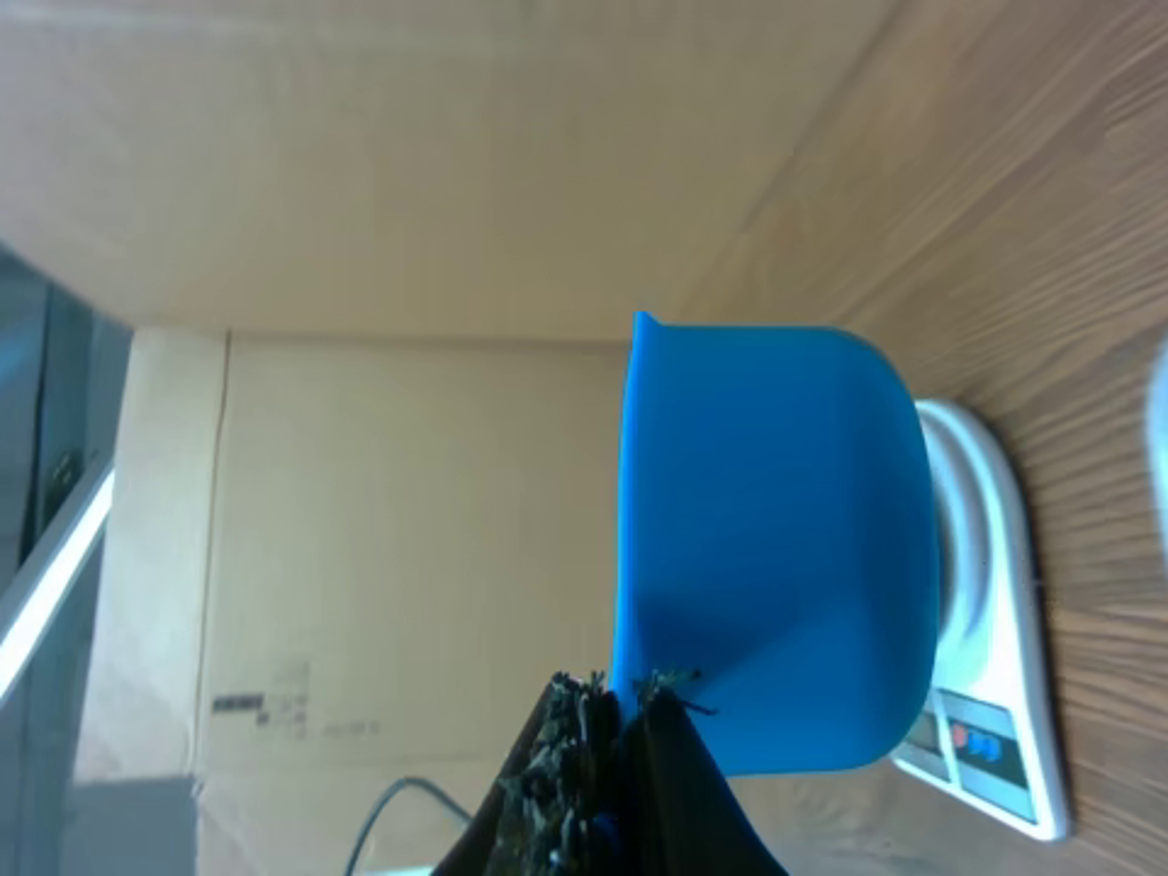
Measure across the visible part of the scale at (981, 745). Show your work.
Physical span ≈ 21.7 cm
Opposite edges: (926, 401), (984, 811)
Span in pixels = √((984 − 926)² + (811 − 401)²) = 414 px
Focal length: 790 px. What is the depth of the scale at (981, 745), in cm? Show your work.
Depth = focal length × physical span ÷ span in pixels = 790 × 21.7 ÷ 414 = 41.4 cm
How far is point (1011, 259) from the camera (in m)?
0.398
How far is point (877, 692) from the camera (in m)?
0.103
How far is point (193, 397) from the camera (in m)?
1.059
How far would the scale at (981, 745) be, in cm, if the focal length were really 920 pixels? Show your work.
Depth = focal length × physical span ÷ span in pixels = 920 × 21.7 ÷ 414 = 48.2 cm
